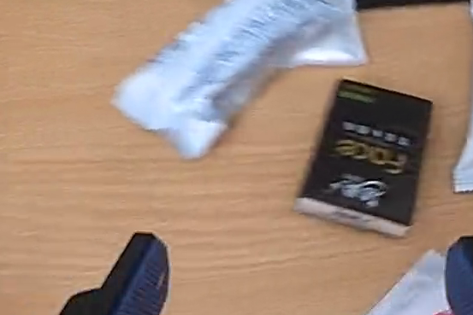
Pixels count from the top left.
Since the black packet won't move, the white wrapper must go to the right in the image to meet it.
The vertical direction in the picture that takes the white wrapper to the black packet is down.
